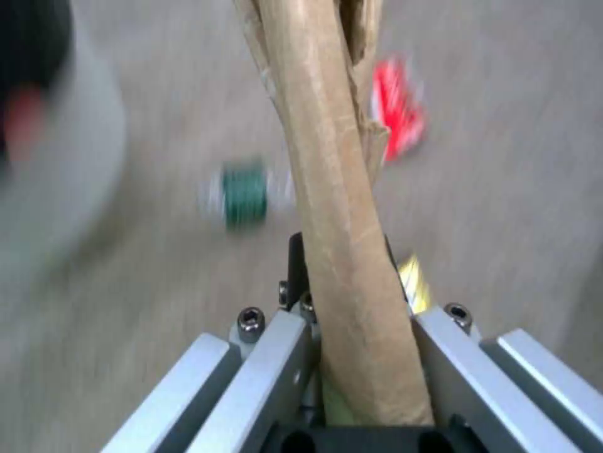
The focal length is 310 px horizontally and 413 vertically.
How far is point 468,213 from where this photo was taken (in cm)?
46.1

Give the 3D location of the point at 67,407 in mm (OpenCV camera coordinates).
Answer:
(-258, 148, 331)

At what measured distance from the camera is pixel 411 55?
23.61 inches

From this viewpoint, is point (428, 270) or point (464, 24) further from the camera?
point (464, 24)

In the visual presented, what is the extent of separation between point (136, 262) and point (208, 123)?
0.201m

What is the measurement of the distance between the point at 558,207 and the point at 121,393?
2.102ft

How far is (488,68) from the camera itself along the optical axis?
59.8 centimetres

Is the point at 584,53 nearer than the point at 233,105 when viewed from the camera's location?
No

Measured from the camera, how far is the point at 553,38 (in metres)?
0.649

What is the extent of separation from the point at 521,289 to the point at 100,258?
56.8 centimetres

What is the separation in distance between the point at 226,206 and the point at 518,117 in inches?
20.86

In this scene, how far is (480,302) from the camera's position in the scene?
0.407 m

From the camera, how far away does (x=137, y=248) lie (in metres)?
0.407

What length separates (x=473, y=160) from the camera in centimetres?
50.4

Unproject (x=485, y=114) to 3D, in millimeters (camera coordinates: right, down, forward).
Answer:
(329, -152, 547)

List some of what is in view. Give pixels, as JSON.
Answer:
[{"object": "brown paper bag", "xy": [333, 188]}]

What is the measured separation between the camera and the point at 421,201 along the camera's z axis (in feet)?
1.526

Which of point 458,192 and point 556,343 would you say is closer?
point 556,343
